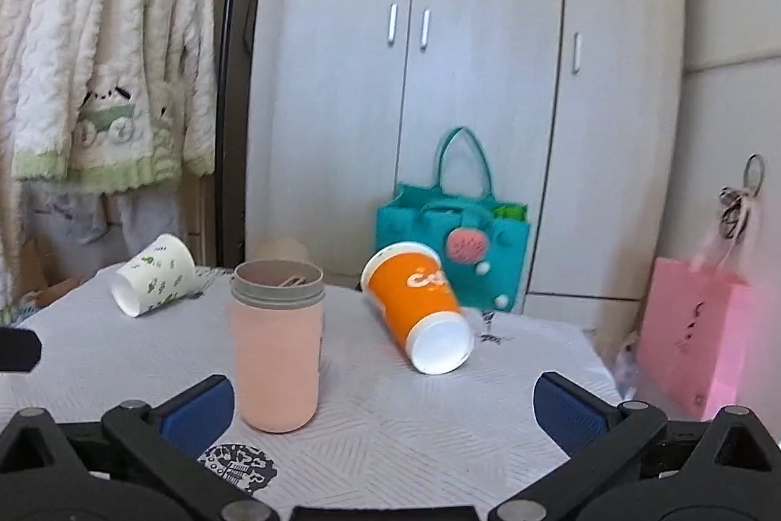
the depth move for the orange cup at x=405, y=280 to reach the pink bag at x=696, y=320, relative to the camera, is farther
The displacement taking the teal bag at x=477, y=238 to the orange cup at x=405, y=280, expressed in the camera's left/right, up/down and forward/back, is 15 cm to the left, 7 cm down and 40 cm back.
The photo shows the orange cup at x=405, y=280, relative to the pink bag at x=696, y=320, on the left.
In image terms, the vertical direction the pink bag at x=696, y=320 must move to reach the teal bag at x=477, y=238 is up.
